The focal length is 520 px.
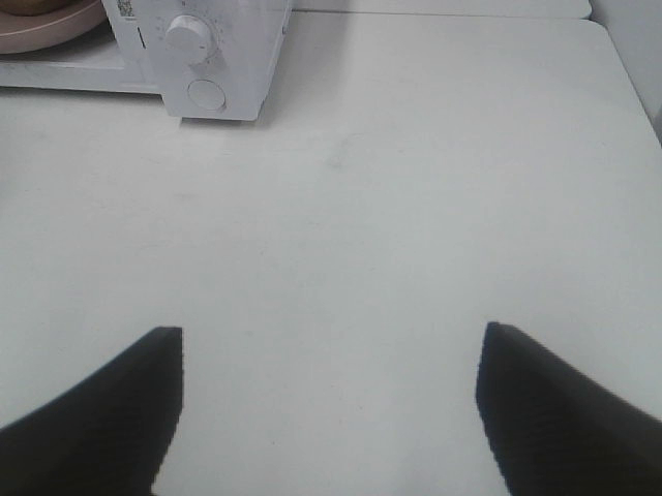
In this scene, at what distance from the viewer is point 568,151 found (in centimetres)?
50.7

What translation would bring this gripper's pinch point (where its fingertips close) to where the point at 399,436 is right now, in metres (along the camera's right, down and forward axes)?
(0.045, 0.105, 0.219)

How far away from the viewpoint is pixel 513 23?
25.80 inches

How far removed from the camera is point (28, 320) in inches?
15.65

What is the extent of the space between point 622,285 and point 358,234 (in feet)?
0.694

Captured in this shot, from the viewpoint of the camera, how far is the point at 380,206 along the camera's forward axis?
465mm

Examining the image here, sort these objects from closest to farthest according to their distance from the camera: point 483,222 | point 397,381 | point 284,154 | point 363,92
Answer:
point 397,381, point 483,222, point 284,154, point 363,92

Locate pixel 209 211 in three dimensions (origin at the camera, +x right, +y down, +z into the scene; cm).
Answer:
(-11.0, -1.5, 46.5)

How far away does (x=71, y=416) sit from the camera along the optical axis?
0.258 feet

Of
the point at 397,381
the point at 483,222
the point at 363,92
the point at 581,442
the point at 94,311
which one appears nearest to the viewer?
the point at 581,442

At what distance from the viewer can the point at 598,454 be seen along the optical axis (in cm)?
7.4

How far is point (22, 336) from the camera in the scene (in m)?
0.389

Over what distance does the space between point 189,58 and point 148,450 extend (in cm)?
40.9

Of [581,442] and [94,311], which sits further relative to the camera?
[94,311]

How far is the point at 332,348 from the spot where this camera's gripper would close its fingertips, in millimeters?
265

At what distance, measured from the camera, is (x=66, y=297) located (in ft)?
1.348

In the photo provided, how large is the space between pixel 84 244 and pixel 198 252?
3.88 inches

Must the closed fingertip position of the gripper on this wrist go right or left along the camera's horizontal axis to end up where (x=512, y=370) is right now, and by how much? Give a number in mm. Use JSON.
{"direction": "right", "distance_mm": 36}

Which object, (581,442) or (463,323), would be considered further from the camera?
(463,323)

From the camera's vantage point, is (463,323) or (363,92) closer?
(463,323)

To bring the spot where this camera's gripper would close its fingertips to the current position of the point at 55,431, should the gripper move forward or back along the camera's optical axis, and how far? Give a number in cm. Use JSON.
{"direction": "back", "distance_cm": 4.6}

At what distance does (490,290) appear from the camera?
1.338ft

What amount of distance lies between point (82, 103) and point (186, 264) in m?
0.263

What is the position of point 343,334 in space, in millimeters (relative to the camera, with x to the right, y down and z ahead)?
(10, 80, 386)

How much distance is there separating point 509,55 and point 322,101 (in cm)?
23.4

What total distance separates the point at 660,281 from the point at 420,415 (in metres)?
0.226

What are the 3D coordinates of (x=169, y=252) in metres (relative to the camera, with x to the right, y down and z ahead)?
(-0.136, 0.021, 0.436)
